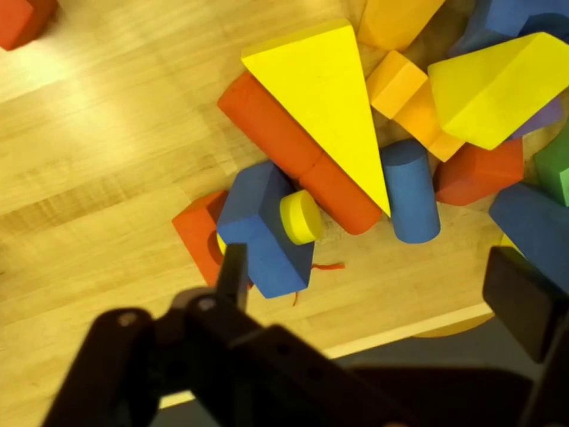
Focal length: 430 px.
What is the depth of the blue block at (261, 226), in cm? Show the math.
True size ~ 10.4 cm
Edges: (242, 170), (285, 294)
Size in pixels = sqrt((285 - 242)**2 + (294 - 170)**2) = 131 px
Distance = focal length * true size / size in pixels = 430 * 10.4 / 131 = 34.1 cm
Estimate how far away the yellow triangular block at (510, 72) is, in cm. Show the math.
True size ~ 4.9 cm
Edges: (501, 43), (525, 121)
Size in pixels = sqrt((525 - 501)**2 + (121 - 43)**2) = 82 px
Distance = focal length * true size / size in pixels = 430 * 4.9 / 82 = 25.7 cm
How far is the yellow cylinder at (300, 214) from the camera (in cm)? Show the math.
True size ~ 3.7 cm
Edges: (294, 193), (308, 242)
Size in pixels = sqrt((308 - 294)**2 + (242 - 193)**2) = 51 px
Distance = focal length * true size / size in pixels = 430 * 3.7 / 51 = 31.2 cm
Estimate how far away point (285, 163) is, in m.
0.32
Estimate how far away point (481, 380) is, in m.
0.09
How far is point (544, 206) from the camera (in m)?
0.34
